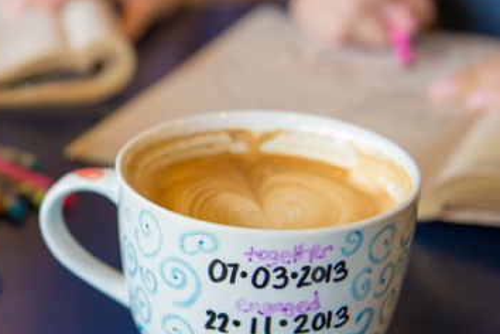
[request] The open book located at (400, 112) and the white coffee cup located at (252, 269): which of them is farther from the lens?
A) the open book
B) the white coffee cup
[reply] A
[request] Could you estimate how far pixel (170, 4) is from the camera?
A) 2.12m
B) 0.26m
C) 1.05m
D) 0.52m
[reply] C
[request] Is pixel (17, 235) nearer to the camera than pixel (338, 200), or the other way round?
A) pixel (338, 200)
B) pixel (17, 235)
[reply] A
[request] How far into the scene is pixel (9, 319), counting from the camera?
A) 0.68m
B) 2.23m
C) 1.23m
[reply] A
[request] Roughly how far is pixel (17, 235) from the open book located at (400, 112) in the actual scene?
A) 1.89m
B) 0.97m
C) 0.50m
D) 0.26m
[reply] D
